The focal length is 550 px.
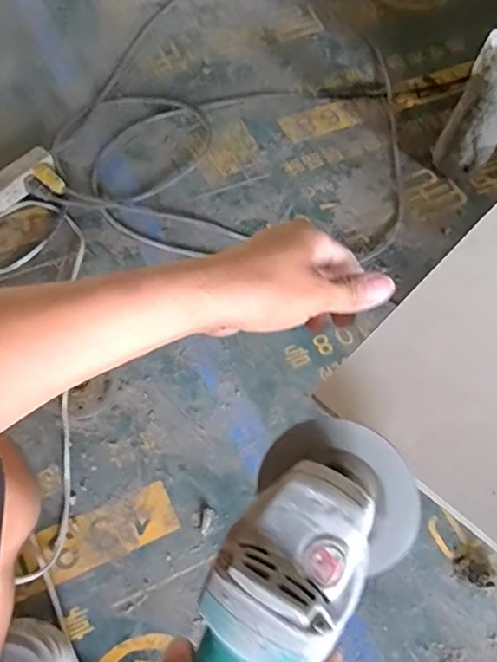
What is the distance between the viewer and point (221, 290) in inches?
12.65

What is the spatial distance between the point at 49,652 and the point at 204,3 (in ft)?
3.898

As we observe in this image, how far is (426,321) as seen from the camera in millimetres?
392

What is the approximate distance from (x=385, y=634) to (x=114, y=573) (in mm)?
322

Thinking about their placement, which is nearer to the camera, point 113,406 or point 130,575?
point 130,575

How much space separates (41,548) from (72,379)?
1.395ft

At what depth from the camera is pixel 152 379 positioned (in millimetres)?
753

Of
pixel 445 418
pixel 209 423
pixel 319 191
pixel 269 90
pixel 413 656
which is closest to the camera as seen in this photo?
pixel 445 418

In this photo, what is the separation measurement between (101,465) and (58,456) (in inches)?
2.26

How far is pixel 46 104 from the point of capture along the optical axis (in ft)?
3.396

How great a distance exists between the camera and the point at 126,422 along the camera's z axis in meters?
0.712

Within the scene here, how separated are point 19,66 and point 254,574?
111.6 cm

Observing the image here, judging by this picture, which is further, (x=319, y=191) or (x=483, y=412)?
(x=319, y=191)

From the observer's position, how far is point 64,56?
3.613ft

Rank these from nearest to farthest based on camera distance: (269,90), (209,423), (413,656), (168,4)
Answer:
(413,656)
(209,423)
(269,90)
(168,4)

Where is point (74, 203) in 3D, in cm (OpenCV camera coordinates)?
(-27.4, -19.9, 88.2)

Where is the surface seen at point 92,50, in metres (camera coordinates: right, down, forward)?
(-0.301, -0.536, 1.108)

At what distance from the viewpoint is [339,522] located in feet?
0.871

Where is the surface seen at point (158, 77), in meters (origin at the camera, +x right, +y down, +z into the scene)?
(-0.168, -0.468, 1.065)

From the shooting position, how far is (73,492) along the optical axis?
2.184 ft

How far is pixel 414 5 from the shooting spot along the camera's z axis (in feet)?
3.936

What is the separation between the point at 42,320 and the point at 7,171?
68.4 centimetres
